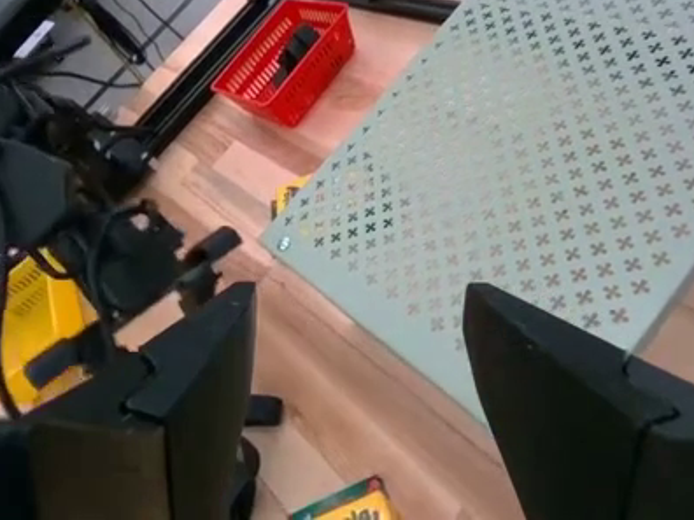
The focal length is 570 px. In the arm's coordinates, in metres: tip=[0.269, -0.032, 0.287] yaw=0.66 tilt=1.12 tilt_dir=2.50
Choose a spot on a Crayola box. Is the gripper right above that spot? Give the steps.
Crayola box: pixel (367, 496)
Where the gripper would land: (545, 492)
Error right in the image ≈ -0.123 m
Error up in the image ≈ 0.032 m
Image right, in the arm's axes = (cos(yaw), sin(yaw)) = (cos(0.66), sin(0.66)) = (0.790, 0.613)
Image up, in the arm's axes = (-sin(yaw), cos(yaw)) = (-0.613, 0.790)
Move = error right × image right + error up × image up = -0.123 × (0.790, 0.613) + 0.032 × (-0.613, 0.790) = (-0.117, -0.050) m
New position = tip + move = (0.269, -0.032) + (-0.117, -0.050) = (0.152, -0.082) m
Distance to move = √((-0.117)² + (-0.050)²) = 0.127 m
Lined up (within 0.02 m)? 0.127 ≥ 0.02, so no
